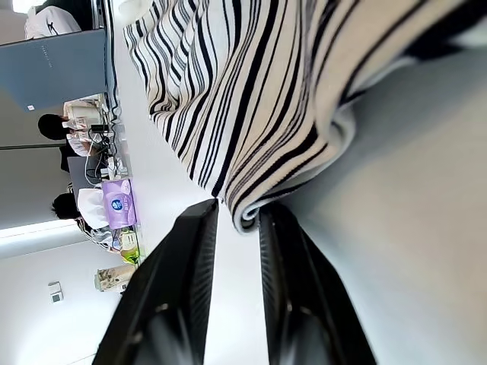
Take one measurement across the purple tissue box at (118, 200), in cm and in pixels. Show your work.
Actual span: about 13.7 cm
Edge pixels: (115, 180), (123, 227)
Span in the image = sqrt((123 - 115)^2 + (227 - 180)^2) = 48 px
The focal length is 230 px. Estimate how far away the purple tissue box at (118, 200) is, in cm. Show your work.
Depth = focal length * actual span / span in the image = 230 * 13.7 / 48 = 65.6 cm
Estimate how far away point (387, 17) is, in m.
0.045
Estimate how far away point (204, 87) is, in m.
0.134
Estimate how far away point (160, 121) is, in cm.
19.3
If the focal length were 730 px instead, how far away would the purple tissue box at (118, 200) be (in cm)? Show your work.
Depth = focal length * actual span / span in the image = 730 * 13.7 / 48 = 208.4 cm
